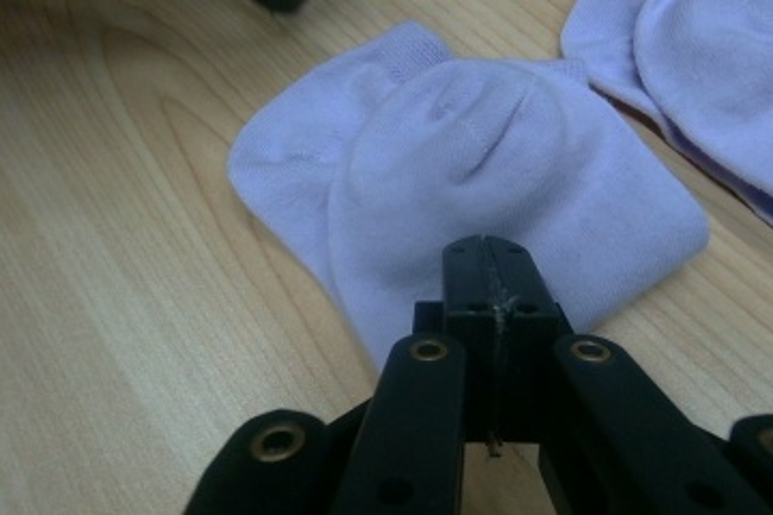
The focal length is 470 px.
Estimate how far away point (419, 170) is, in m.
0.111
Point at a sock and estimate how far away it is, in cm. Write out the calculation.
Pixel: (497, 153)
Edge pixels: (343, 308), (621, 122)
Span in pixels = √((621 − 343)² + (308 − 122)²) = 334 px
Actual span ≈ 8.3 cm
Distance from the camera = focal length × actual span ÷ span in pixels = 470 × 8.3 ÷ 334 = 11.7 cm
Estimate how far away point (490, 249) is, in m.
0.093
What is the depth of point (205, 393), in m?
0.106
